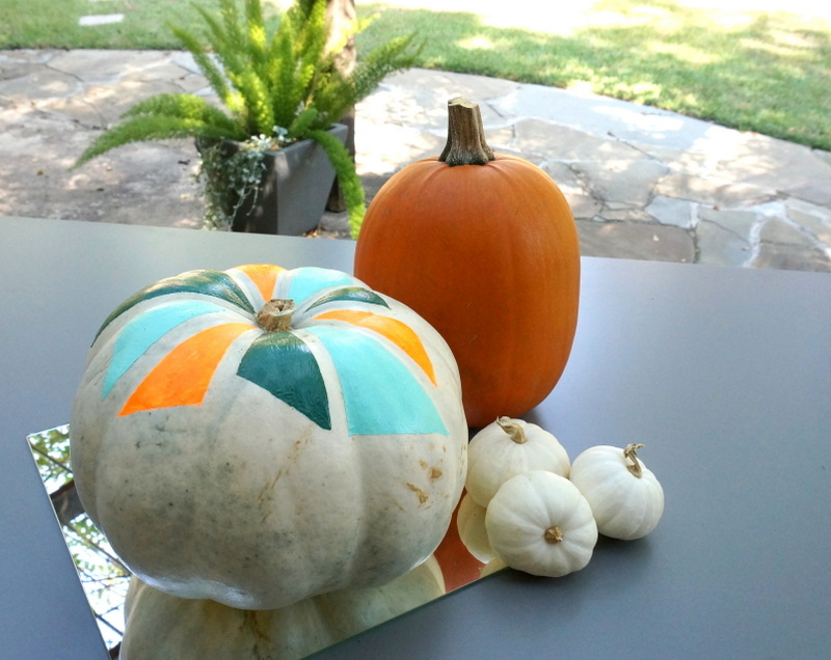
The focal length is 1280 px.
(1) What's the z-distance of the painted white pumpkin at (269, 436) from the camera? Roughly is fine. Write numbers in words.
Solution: Eight hundred fifty-seven millimetres.
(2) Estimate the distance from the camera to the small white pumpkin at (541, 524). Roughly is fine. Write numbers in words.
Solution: Nine hundred fifty-three millimetres.
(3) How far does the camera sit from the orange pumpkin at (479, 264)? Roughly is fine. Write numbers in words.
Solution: One thousand ninety-two millimetres.
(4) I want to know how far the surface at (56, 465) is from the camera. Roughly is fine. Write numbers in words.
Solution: One thousand ninety millimetres.
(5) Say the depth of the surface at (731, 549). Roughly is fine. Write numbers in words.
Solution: One thousand twenty millimetres.
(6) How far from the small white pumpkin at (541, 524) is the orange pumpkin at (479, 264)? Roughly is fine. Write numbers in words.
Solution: Two hundred forty-eight millimetres.
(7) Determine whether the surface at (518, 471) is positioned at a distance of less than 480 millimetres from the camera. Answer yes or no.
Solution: No.
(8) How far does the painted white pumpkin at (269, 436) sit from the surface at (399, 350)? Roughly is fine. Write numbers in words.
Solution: One hundred twenty-eight millimetres.
